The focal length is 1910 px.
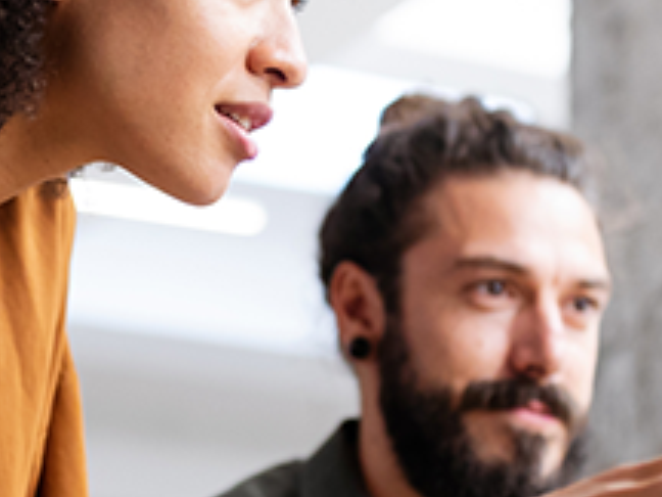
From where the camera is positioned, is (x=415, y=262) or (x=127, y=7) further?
(x=415, y=262)

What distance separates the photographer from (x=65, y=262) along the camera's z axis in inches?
60.3

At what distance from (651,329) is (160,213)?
5.61m

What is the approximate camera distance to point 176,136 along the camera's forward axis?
1.24m

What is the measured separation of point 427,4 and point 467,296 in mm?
4559

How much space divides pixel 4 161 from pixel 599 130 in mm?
1262

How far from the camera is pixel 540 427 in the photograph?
202 cm

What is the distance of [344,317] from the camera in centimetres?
215

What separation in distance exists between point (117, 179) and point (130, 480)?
323 centimetres

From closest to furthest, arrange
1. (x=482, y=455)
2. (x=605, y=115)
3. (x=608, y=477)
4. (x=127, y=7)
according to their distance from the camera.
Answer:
(x=608, y=477), (x=127, y=7), (x=482, y=455), (x=605, y=115)

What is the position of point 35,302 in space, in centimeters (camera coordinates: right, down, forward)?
(-22, 4, 141)

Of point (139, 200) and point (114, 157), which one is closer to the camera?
point (114, 157)

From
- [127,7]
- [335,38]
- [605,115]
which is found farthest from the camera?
[335,38]

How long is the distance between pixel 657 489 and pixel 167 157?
0.46 meters

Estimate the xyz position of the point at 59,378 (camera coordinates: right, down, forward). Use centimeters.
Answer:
(-21, 10, 150)

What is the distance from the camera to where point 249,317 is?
30.4 feet

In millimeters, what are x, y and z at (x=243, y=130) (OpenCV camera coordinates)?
(-59, -79, 1273)

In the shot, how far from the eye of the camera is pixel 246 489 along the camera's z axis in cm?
202

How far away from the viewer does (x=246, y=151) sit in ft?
4.21

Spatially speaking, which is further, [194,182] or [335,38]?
[335,38]

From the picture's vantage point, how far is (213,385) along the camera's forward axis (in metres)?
9.71

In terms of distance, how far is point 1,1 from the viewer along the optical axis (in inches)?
47.4

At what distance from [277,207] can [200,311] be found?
663 mm
